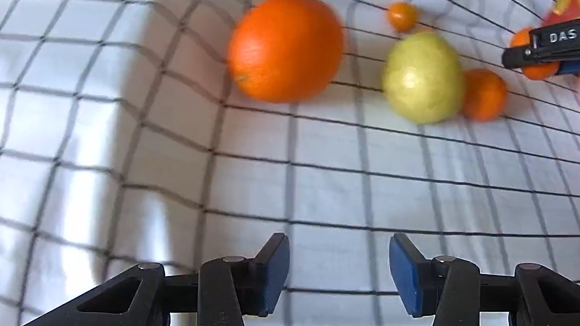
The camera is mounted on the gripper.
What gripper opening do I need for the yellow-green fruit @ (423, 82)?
approximately 58 mm

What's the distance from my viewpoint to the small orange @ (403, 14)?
approximately 344 mm

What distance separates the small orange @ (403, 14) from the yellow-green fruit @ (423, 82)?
approximately 124 mm

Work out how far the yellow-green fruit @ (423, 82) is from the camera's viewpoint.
approximately 250 mm

